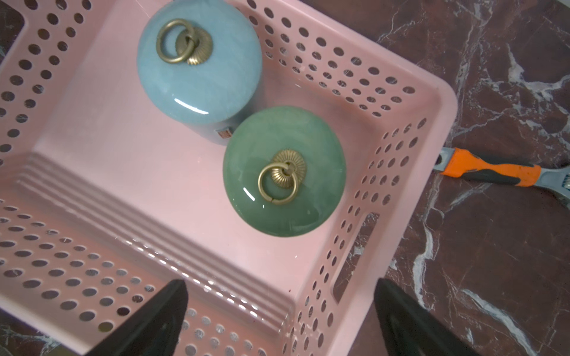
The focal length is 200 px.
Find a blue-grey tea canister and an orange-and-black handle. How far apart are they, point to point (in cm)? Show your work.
Blue-grey tea canister: at (199, 56), depth ≈ 11.8 cm
Orange-and-black handle: at (466, 166), depth ≈ 20.4 cm
Offset in the image plane ≈ 24.4 cm
Depth offset = 20.4 - 11.8 = 8.6 cm
Straight-line distance = √(offset in the image plane² + depth offset²) = √(24.4² + 8.6²) = 25.9 cm
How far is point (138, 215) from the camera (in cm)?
20.8
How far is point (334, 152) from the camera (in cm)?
12.6
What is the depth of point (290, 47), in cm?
17.2
